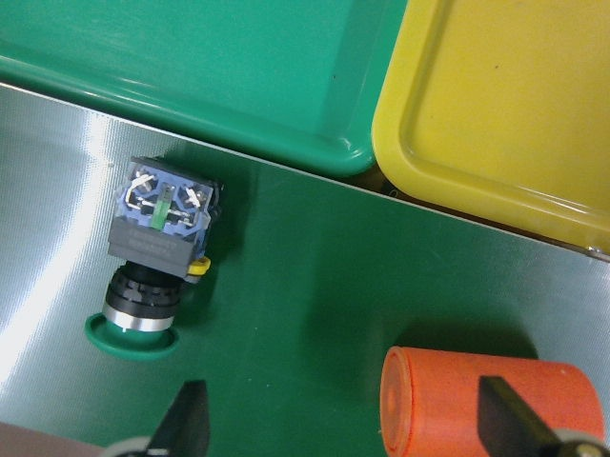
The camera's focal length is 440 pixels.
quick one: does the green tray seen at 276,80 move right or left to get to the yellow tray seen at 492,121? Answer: Right
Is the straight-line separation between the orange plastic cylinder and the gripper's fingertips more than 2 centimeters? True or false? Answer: True
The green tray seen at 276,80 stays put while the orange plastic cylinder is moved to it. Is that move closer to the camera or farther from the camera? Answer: Farther
